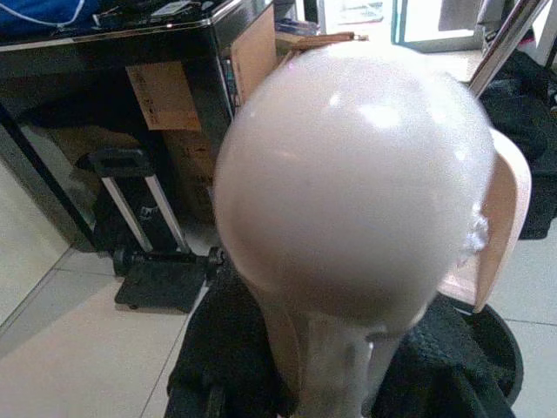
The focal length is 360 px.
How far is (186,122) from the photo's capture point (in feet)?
2.82

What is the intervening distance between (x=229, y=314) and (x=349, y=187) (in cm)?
3.1

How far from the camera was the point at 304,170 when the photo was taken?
0.176 feet

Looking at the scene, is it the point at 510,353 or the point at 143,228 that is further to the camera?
the point at 143,228

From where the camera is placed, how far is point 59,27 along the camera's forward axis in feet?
2.39

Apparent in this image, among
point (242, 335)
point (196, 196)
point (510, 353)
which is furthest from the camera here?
point (196, 196)

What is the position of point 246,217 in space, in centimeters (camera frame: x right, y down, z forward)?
(-0.6, 0.1, 6.0)

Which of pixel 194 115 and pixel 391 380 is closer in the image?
pixel 391 380

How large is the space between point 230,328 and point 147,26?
0.71 meters

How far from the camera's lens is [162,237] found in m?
1.01

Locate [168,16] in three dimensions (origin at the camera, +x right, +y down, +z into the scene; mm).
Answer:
(-213, -358, 658)

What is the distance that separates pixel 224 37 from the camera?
0.67 meters

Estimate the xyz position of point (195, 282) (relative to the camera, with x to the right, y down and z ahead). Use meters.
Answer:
(-0.236, 0.197, 0.960)

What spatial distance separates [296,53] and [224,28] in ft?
1.45

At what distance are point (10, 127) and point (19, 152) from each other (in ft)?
0.23

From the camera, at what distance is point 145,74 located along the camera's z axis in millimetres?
793

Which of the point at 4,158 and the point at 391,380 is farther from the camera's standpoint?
the point at 4,158

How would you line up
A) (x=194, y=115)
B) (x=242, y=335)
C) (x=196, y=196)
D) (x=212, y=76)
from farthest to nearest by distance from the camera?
(x=196, y=196), (x=194, y=115), (x=212, y=76), (x=242, y=335)

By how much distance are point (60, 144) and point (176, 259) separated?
19.43 inches

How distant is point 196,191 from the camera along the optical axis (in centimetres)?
110.2

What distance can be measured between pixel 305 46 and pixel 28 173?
0.88 m

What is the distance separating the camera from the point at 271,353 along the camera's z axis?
0.06 m

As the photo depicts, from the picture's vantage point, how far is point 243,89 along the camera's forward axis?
820mm
